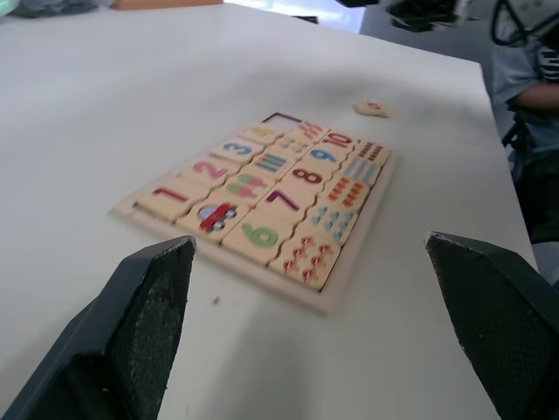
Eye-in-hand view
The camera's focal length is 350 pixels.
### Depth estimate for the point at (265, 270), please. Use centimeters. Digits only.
16.9

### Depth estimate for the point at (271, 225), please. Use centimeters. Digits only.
19.5

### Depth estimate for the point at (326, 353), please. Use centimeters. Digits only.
14.1

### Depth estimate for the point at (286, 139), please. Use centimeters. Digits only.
29.2

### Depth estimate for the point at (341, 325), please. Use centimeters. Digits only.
15.3

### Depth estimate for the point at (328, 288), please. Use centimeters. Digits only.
16.8

